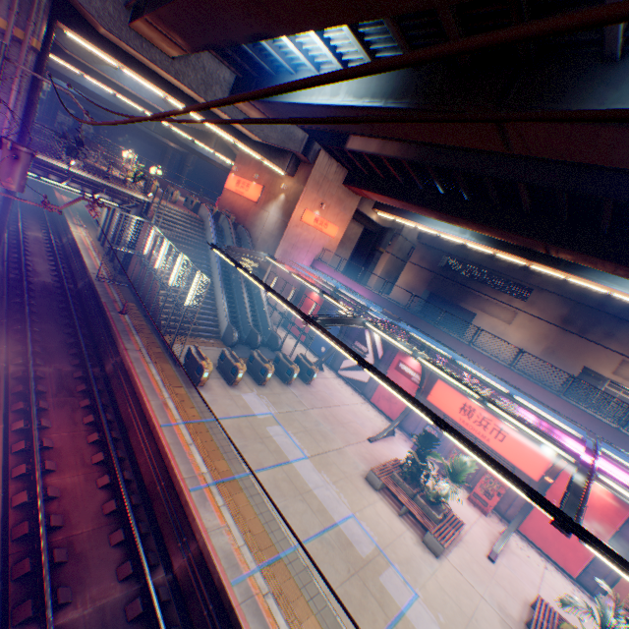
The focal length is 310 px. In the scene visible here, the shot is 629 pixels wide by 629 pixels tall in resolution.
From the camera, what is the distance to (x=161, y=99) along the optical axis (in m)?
28.2

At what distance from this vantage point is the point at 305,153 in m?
24.0

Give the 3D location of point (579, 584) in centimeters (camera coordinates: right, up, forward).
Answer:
(1223, -1246, 1452)

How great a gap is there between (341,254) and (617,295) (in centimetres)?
2303

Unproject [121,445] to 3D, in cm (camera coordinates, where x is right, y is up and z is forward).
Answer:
(-733, -498, 1193)

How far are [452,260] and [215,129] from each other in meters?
33.2

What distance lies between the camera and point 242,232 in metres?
28.8

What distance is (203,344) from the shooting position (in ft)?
64.4

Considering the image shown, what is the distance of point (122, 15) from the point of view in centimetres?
1466

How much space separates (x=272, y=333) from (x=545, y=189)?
18346mm

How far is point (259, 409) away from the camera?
52.4 feet

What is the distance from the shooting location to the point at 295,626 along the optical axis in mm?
7953

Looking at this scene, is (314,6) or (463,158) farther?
(463,158)

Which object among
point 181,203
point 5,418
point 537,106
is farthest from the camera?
point 181,203

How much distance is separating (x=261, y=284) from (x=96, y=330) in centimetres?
1267

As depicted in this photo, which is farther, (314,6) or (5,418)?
(5,418)

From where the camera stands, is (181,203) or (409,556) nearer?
(409,556)

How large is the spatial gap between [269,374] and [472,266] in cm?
3343

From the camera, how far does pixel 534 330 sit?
34.2 metres

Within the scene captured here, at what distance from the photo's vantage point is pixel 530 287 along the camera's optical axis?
35.1m

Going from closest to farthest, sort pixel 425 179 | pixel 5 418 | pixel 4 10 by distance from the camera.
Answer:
pixel 5 418
pixel 4 10
pixel 425 179

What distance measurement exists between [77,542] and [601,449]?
51.0 feet

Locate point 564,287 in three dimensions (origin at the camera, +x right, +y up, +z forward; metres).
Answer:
(26.30, 2.84, 33.06)
